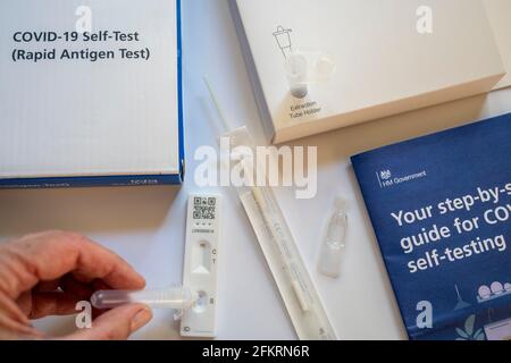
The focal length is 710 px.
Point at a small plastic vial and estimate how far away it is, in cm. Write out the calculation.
Position in the image: (334, 245)
Edges: (328, 276), (341, 209)
Span in the image = √((341 - 328)² + (276 - 209)²) = 68 px
Real span ≈ 3.9 cm
Depth = focal length × real span / span in the image = 710 × 3.9 / 68 = 40.7 cm
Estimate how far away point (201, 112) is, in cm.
42.2
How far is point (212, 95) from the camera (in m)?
0.423
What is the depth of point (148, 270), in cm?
40.1
